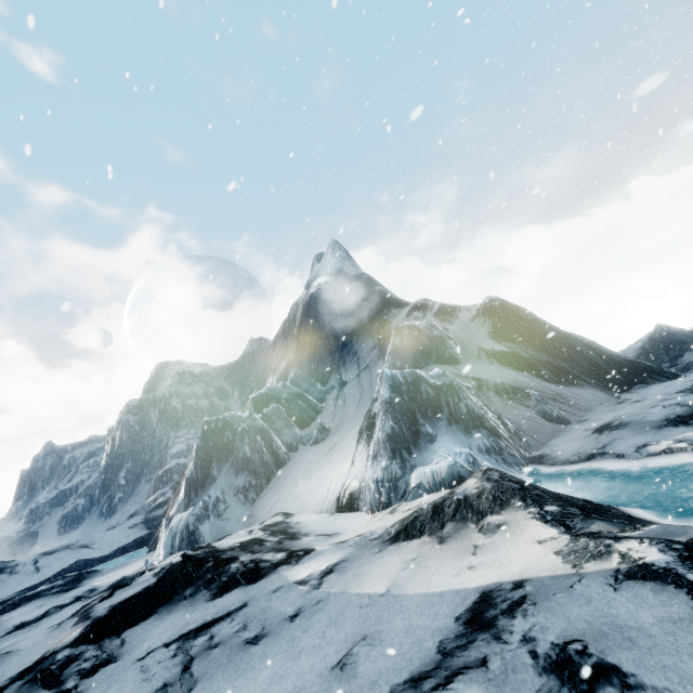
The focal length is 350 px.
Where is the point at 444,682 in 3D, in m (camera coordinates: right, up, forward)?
(1.06, -3.63, 3.74)

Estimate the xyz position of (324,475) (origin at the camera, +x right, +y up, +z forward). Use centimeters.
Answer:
(-124, -723, 1936)

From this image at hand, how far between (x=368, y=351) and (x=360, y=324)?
20.9ft

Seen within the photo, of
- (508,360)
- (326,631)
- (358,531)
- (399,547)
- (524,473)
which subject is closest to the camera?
(326,631)

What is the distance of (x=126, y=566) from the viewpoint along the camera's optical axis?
20.8 metres

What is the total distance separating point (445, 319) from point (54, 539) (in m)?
64.5

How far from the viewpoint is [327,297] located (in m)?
47.5

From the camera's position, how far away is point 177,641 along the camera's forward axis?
23.1 ft

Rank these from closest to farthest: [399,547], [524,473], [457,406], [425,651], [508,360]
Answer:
[425,651] → [399,547] → [524,473] → [457,406] → [508,360]

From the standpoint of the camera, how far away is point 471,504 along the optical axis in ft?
27.0

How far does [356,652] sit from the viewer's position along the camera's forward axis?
16.9 feet

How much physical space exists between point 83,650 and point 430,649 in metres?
7.85

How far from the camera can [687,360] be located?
2981cm

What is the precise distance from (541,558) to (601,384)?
21.1m

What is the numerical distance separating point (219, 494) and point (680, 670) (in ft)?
68.5

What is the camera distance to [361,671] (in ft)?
15.3

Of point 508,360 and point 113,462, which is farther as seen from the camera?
point 113,462

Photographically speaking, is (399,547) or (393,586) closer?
(393,586)

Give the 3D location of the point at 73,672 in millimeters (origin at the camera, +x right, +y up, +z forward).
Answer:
(-5425, -6478, 6875)

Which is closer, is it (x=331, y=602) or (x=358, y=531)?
(x=331, y=602)

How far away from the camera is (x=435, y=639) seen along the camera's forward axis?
4711mm

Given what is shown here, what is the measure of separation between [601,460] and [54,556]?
144 ft

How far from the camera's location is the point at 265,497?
19891 mm
